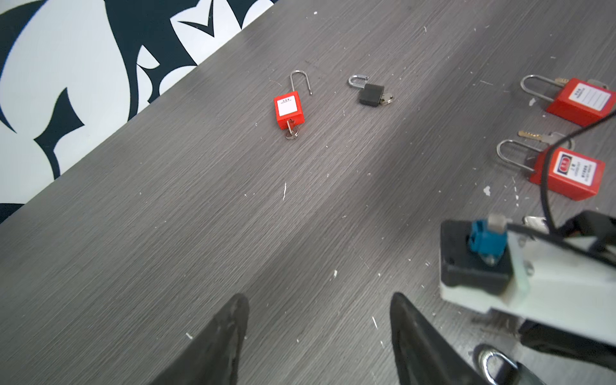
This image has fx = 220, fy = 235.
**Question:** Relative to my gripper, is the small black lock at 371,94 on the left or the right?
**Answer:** right

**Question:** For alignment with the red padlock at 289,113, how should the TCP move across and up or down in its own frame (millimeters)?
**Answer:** left: 34 mm, then up: 33 mm

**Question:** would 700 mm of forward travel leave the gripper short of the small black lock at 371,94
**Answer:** no

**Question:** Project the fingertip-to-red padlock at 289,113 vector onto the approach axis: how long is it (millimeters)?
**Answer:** about 265 mm

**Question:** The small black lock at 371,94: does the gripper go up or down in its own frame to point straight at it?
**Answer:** up

